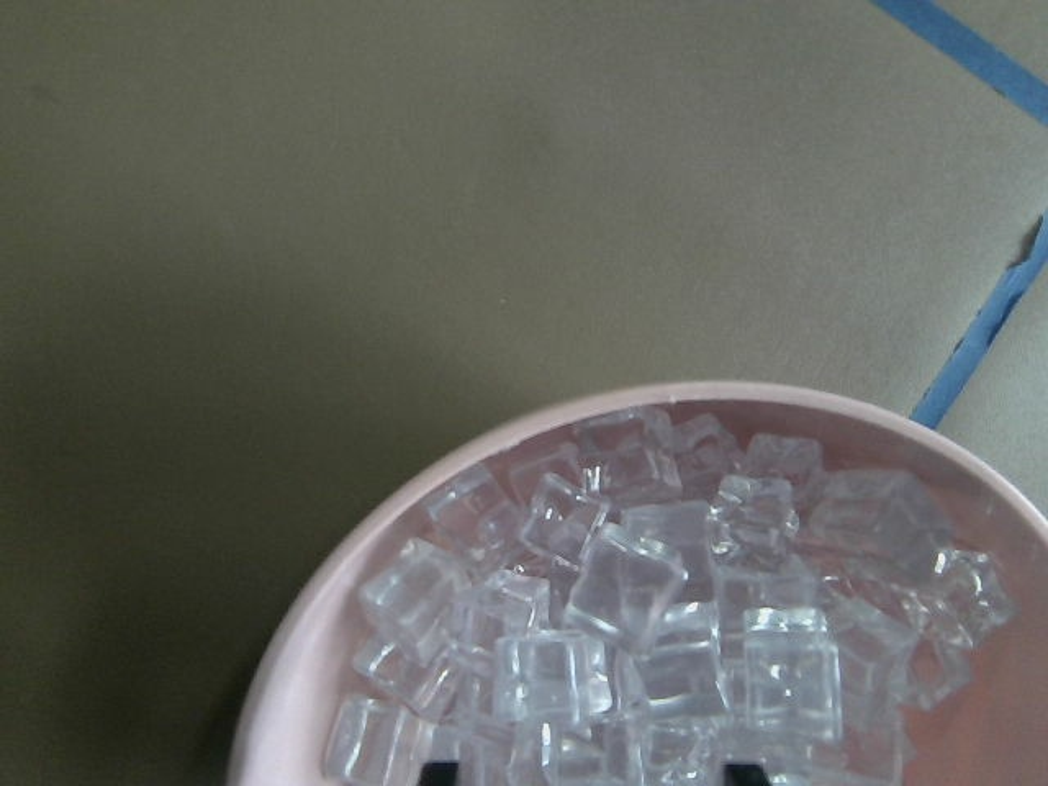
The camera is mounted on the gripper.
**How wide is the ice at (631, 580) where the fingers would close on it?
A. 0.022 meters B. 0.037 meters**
A.

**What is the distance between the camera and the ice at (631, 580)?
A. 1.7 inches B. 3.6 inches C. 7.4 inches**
C.

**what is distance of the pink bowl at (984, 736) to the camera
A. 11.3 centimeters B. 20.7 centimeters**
B.

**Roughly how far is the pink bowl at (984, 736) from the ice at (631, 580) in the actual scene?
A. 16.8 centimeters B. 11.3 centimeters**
B.

